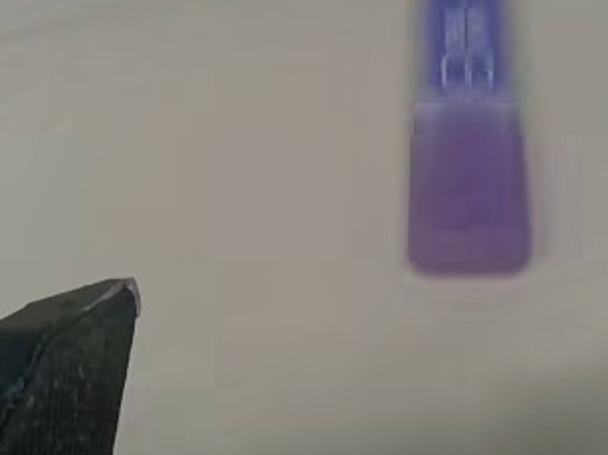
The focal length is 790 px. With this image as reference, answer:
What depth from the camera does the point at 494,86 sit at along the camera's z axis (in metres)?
0.18

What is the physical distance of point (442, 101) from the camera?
18.6 centimetres

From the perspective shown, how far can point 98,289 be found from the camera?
0.322 feet

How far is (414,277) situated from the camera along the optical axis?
17.7 cm

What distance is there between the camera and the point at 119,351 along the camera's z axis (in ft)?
0.32

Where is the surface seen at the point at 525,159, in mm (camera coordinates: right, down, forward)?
(55, -17, 191)

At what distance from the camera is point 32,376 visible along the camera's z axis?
7.2cm

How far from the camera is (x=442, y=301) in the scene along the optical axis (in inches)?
6.74

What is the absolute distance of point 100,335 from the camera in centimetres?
9.0

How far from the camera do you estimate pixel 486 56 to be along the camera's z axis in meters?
0.19
